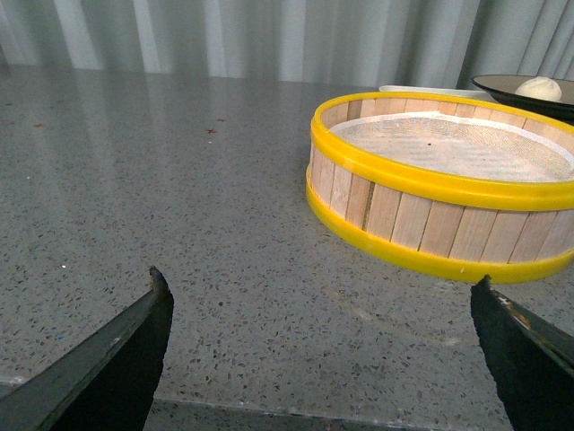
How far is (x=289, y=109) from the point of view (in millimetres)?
557

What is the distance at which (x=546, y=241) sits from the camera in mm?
211

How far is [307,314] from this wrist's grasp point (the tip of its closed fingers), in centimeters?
9.8

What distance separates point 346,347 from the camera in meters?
0.178

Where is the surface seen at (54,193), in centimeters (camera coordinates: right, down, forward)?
(-19.3, -2.3, 29.5)

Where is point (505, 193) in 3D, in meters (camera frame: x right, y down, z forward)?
(0.118, -0.015, 0.191)

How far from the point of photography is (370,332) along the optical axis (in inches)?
7.35

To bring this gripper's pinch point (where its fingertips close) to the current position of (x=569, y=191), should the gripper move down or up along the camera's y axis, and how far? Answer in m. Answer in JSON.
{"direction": "up", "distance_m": 0.037}

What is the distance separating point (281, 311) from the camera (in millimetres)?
196

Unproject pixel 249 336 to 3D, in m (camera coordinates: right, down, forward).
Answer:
(-0.019, 0.058, 0.181)

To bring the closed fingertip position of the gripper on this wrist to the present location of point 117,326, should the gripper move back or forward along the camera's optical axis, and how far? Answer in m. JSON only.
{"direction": "back", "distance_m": 0.024}

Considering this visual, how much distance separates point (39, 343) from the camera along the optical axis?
0.172 m

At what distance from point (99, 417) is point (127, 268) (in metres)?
0.165

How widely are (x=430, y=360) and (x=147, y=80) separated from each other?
714mm

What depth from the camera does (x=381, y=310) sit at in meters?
0.201

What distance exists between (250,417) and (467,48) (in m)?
0.793

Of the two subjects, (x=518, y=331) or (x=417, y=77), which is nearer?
(x=518, y=331)

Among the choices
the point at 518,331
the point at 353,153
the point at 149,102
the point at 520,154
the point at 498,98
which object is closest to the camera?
the point at 518,331

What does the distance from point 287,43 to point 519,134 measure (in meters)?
0.499

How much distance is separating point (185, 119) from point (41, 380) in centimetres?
45.9

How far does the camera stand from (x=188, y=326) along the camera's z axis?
0.184 metres

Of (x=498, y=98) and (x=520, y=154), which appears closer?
(x=520, y=154)

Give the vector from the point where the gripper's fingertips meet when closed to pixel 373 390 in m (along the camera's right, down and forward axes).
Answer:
(0.030, 0.054, 0.058)

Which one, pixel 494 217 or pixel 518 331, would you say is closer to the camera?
pixel 518 331

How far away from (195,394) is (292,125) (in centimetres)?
39.0

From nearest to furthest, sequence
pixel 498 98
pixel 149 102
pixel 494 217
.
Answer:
pixel 494 217 → pixel 498 98 → pixel 149 102

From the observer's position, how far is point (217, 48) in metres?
0.707
